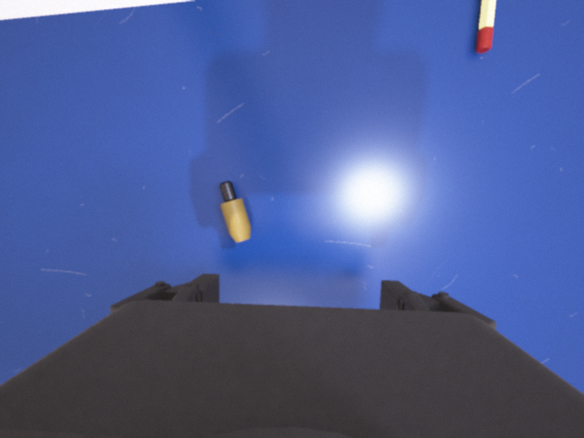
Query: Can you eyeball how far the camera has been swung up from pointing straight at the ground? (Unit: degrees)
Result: 4 degrees
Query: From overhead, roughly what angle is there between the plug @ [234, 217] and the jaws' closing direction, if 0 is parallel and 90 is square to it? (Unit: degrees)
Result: 72 degrees
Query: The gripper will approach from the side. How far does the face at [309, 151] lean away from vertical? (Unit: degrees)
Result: 90 degrees
